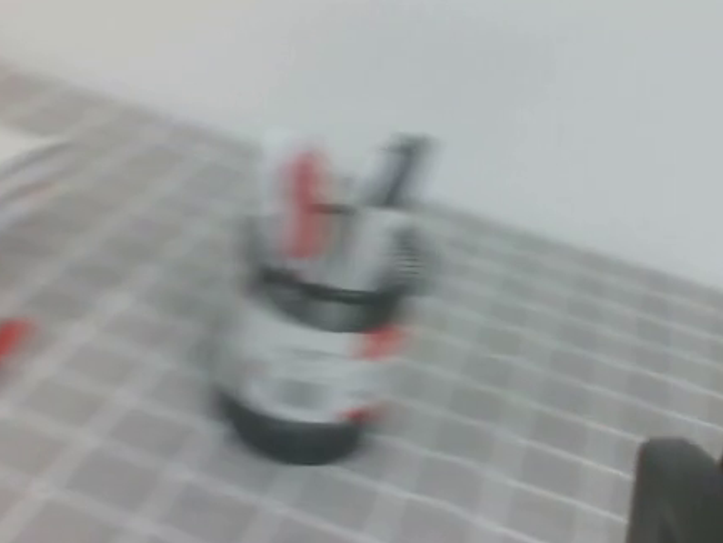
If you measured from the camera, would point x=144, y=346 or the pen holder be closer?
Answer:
the pen holder
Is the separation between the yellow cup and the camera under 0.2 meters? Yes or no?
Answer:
I can't answer that: there isn't a yellow cup in the photo.
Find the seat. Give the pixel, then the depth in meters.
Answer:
I don't see any seat in this image.
